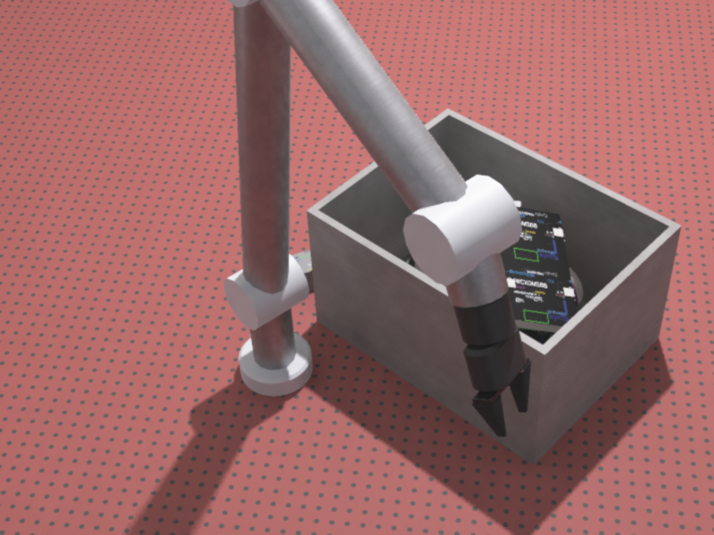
Given the surface at <401, 81> and the surface at <187, 517>, the farther one from the lens is the surface at <401, 81>.
Of the two, the surface at <320, 100> and the surface at <427, 407>, the one nearest the camera is the surface at <427, 407>.
The surface at <446, 374> sits 1.61 metres from the camera.
The distance from the surface at <614, 384> to the surface at <446, 374> is 0.25 metres.
Measured in 3D, the distance from the surface at <187, 517> to the surface at <401, 81> is 0.99 metres.
The surface at <513, 304> lies at roughly 1.57 metres from the camera.
The estimated depth of the surface at <614, 384> from the camera is 1.68 metres.
Measured point to point, the surface at <513, 304> and the surface at <427, 407> are 0.20 metres apart.
